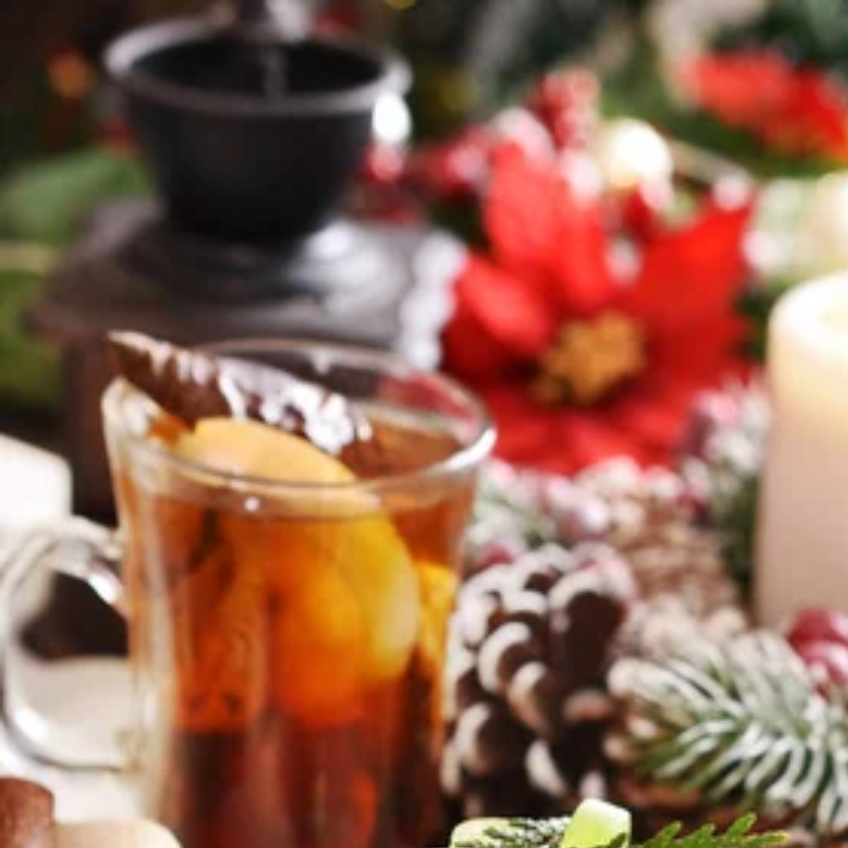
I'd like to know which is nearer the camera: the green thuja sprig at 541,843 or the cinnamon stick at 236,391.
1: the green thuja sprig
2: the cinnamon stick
1: the green thuja sprig
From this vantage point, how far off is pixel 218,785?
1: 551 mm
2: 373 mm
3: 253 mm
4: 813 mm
4: 813 mm
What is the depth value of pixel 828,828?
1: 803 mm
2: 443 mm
1: 803 mm
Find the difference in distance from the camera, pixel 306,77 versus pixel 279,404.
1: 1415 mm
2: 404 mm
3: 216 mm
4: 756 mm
3: 216 mm
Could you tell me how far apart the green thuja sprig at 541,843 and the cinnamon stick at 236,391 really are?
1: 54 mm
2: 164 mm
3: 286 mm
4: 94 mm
2: 164 mm
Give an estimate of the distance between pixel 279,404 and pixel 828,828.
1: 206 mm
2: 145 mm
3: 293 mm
2: 145 mm
